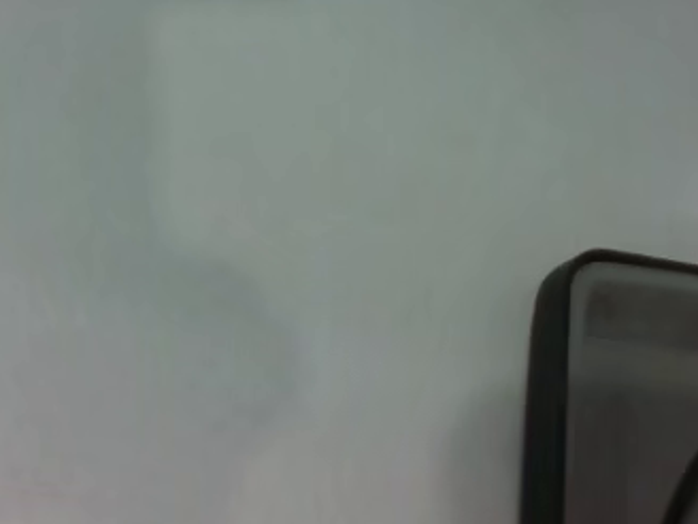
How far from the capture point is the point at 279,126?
240mm

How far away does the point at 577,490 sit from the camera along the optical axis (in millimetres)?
237

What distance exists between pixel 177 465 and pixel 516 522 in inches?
2.45

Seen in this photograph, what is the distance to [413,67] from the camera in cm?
24.7

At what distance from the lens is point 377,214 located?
241mm

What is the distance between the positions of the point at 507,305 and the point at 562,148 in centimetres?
3.3

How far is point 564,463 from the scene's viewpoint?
0.237 m

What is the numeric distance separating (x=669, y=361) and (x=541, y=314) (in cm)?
2.6

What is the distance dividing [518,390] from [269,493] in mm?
50

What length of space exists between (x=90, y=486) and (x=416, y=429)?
58mm

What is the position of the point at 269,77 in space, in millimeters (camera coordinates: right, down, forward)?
(-15, -35, 240)

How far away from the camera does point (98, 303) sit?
0.745 ft

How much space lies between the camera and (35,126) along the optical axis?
0.229m

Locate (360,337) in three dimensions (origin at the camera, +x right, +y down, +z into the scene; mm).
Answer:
(2, 14, 237)

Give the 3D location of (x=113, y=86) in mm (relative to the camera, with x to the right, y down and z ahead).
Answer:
(-43, -32, 234)

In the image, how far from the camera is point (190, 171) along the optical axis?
0.769 feet

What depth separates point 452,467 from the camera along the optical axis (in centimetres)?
23.7

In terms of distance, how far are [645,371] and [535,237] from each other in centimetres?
3.2
